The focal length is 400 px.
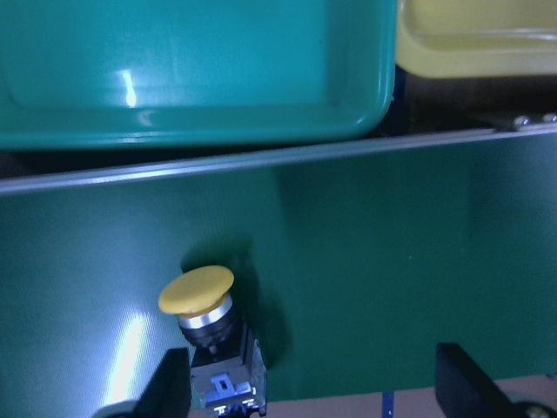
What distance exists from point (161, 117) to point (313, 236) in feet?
0.389

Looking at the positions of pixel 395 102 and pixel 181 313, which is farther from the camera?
pixel 395 102

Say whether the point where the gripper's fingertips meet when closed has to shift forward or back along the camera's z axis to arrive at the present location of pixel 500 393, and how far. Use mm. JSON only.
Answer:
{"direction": "back", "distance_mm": 50}

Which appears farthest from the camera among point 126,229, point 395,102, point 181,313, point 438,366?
point 395,102

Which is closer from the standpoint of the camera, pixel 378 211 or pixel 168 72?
pixel 378 211

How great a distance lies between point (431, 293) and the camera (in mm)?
221

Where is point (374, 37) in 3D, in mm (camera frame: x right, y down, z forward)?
(51, -92, 217)

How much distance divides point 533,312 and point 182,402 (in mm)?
196

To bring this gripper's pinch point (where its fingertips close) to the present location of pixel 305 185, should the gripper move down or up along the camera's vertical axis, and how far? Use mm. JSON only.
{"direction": "up", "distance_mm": 69}

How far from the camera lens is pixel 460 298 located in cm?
22.2

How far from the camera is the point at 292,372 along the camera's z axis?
23.7 cm

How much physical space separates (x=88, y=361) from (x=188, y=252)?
3.66 inches

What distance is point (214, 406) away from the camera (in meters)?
0.195

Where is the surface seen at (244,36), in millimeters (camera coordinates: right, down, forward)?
(-21, -101, 236)

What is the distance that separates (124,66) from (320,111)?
0.121 m

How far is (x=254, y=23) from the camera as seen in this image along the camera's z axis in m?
0.234

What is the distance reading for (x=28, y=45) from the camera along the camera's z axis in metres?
0.238

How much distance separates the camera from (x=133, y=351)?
0.232 meters

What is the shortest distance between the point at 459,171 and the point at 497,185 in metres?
0.022

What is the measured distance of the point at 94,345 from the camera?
230 mm

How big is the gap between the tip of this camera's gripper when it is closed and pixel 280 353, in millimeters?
78

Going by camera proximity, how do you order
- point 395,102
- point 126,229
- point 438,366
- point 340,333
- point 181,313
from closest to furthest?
point 438,366 < point 181,313 < point 126,229 < point 340,333 < point 395,102

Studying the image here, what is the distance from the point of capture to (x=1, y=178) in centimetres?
26.8

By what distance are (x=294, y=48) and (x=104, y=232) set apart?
0.149m

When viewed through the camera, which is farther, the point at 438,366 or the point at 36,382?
the point at 36,382

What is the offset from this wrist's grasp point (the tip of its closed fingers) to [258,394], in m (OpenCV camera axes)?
(-0.022, 0.034, 0.041)

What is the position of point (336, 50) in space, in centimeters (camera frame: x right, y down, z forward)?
(3.3, -9.3, 23.7)
